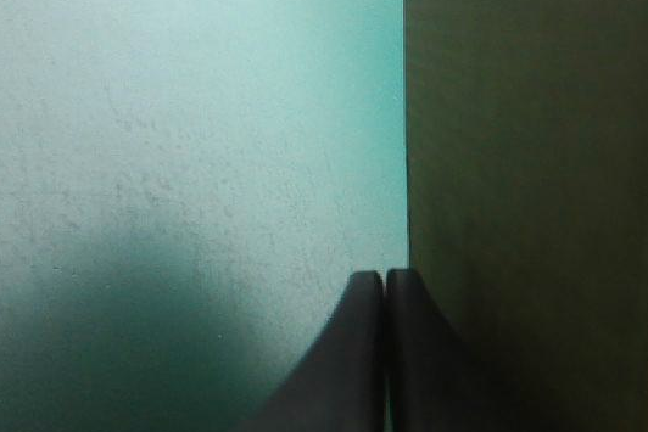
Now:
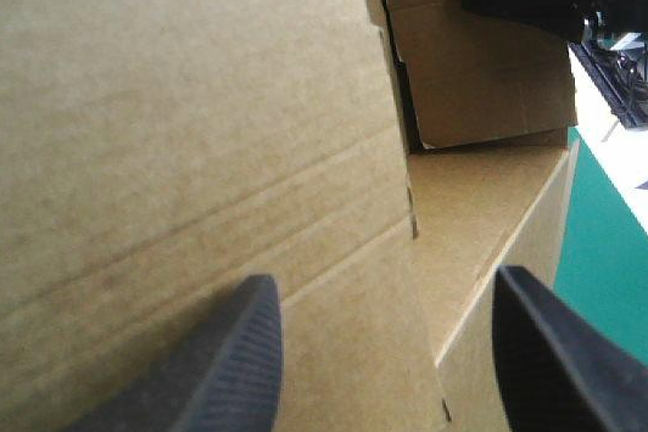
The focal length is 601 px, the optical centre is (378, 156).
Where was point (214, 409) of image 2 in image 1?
on the gripper
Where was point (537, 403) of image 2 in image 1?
on the gripper
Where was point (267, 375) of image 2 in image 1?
on the gripper
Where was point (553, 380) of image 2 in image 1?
on the gripper
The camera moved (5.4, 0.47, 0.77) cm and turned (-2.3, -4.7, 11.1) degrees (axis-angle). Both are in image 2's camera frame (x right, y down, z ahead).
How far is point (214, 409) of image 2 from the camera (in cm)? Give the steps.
In image 1: it moves with the camera, so can't triangulate
Depth ≈ 8.0 cm
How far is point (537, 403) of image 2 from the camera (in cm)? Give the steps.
In image 1: it moves with the camera, so can't triangulate
Depth ≈ 9.2 cm
